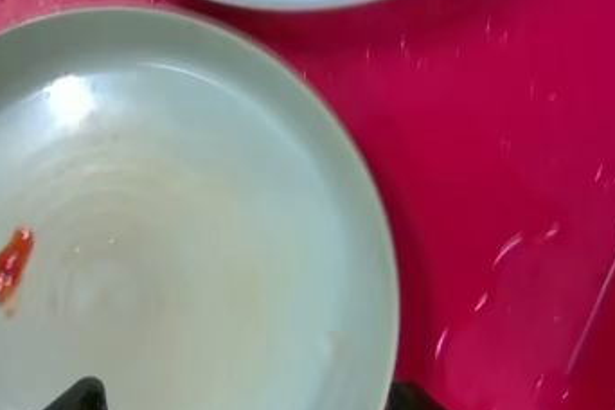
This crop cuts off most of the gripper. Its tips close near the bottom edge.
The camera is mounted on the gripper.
The tray @ [612, 85] has a depth from the camera of eighteen centimetres.
The tray @ [612, 85] lies to the gripper's right.
Going by the hand-eye camera, the hand must shift toward the tray @ [612, 85] up.
